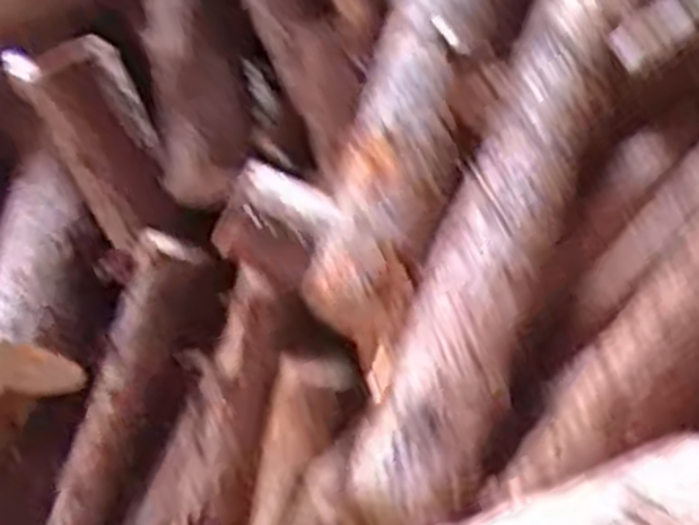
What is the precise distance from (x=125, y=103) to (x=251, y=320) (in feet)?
1.20

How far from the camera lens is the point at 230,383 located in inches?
43.02

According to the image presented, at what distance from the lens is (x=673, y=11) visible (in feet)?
3.17

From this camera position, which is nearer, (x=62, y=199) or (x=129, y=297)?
(x=129, y=297)

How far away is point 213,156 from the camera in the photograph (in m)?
1.25

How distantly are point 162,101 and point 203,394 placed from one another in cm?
34.2

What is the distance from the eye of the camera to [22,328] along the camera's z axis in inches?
48.88

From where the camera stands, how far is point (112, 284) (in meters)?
1.25

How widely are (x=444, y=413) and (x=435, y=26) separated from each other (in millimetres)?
353

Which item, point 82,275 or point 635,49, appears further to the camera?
point 82,275

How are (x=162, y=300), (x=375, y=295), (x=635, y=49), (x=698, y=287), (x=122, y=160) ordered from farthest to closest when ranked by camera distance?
(x=122, y=160) → (x=162, y=300) → (x=635, y=49) → (x=375, y=295) → (x=698, y=287)

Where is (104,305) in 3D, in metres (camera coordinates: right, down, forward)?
(-0.286, 0.049, 1.250)

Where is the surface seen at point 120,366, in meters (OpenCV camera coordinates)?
(-0.264, 0.120, 1.236)

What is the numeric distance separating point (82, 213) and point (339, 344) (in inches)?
20.12

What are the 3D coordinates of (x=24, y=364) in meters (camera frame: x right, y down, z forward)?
(-0.383, 0.120, 1.273)

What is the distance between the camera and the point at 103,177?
135.6cm

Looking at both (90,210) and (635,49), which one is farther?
(90,210)

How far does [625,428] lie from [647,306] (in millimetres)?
89

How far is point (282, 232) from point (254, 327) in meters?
0.18

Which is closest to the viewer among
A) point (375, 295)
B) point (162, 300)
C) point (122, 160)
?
point (375, 295)

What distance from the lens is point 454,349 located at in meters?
0.78

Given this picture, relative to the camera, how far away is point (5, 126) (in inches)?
55.95

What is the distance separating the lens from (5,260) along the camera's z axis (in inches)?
49.04
